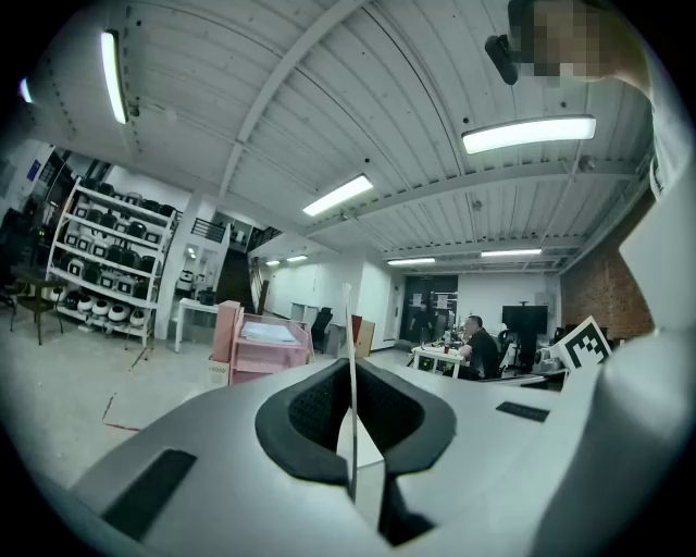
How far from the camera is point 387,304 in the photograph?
484.4 cm

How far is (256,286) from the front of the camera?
5269 millimetres

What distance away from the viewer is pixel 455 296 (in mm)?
4579

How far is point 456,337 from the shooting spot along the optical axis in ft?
8.26

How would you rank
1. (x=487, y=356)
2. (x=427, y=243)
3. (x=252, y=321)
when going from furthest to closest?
1. (x=427, y=243)
2. (x=487, y=356)
3. (x=252, y=321)

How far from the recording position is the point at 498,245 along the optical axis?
269.6 centimetres

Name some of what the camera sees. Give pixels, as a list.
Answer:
- notebook [350,349]

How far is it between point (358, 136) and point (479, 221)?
2434 mm

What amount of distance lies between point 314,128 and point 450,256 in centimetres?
424.4

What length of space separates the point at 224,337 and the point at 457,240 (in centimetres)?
405.4

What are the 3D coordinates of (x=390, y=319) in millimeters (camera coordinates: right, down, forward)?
(1337, 1307, 5039)

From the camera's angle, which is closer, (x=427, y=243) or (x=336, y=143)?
(x=336, y=143)

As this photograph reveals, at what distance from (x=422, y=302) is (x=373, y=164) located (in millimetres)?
4572

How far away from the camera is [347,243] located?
173.35 inches

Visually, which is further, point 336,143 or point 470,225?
point 470,225

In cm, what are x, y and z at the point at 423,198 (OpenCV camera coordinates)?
(100.9, -107.9, 198.0)

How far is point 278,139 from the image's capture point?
60.66 inches

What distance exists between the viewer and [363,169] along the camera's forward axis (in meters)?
1.91
